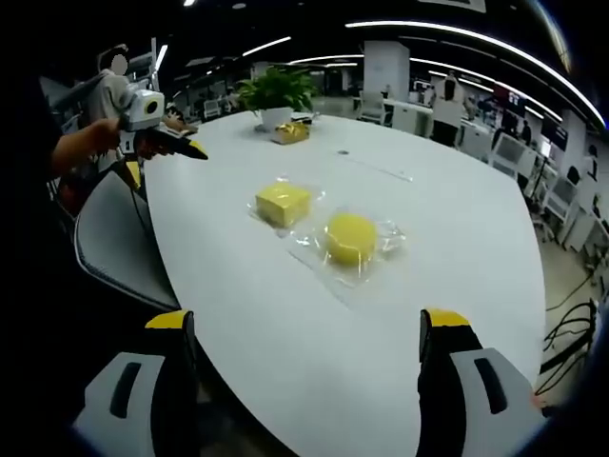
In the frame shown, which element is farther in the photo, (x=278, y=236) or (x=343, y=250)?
(x=278, y=236)

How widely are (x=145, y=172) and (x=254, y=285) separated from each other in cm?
89.2

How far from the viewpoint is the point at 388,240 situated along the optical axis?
1.024ft

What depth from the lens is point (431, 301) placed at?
0.729 ft

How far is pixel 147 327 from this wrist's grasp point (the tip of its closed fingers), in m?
0.11

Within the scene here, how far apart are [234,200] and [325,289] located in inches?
11.72

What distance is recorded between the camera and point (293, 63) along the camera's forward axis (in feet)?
13.98

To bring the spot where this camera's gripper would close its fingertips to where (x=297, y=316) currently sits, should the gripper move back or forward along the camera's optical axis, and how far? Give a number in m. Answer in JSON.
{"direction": "forward", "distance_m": 0.099}

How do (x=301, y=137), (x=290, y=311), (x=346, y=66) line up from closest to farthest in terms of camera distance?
(x=290, y=311) < (x=301, y=137) < (x=346, y=66)

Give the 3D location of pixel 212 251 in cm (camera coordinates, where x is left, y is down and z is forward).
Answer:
(16.0, 4.5, 31.5)

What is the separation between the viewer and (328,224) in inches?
11.79

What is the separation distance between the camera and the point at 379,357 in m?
0.18

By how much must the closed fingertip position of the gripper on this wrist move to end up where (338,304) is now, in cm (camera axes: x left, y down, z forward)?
(-2.9, 4.4, 11.0)

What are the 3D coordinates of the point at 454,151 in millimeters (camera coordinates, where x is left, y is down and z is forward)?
(-709, -354, 724)

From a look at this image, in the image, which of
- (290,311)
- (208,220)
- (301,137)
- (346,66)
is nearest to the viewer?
(290,311)

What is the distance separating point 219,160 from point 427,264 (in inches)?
27.77

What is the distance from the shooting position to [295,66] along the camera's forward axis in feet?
14.16

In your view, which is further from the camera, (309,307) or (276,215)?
(276,215)

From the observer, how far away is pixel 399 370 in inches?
6.32

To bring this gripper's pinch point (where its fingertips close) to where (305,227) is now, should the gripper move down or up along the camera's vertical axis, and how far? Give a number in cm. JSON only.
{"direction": "up", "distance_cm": 5.3}

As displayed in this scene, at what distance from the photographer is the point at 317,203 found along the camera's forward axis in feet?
1.35

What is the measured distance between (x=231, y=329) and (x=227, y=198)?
1.038ft

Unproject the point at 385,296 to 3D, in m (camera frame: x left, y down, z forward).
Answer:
(-0.104, 0.093, 0.238)

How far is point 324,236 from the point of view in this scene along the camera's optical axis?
1.094 ft

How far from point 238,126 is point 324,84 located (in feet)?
15.65

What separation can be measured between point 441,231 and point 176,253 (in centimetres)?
49.9

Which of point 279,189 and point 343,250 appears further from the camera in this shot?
point 279,189
